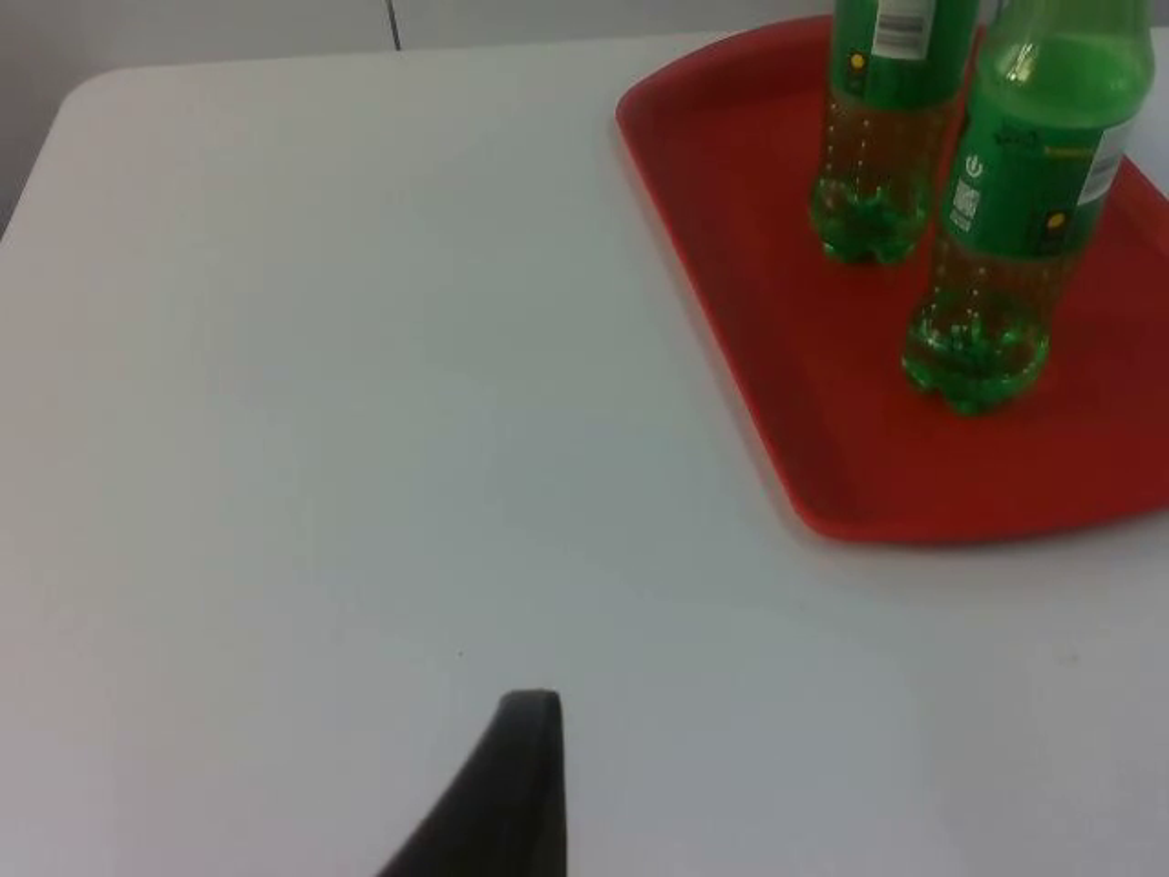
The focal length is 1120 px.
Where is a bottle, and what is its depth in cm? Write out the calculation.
Position in the image: (1065, 64)
Endpoints: (951, 172), (1096, 220)
Apparent size = sqrt((1096 - 951)^2 + (220 - 172)^2) = 153 px
Real size: about 5.8 cm
Depth = focal length * real size / apparent size = 1120 * 5.8 / 153 = 42.5 cm
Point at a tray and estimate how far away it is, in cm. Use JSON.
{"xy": [874, 461], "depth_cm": 50.1}
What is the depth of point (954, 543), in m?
0.472
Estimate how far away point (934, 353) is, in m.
0.506
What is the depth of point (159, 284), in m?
0.596
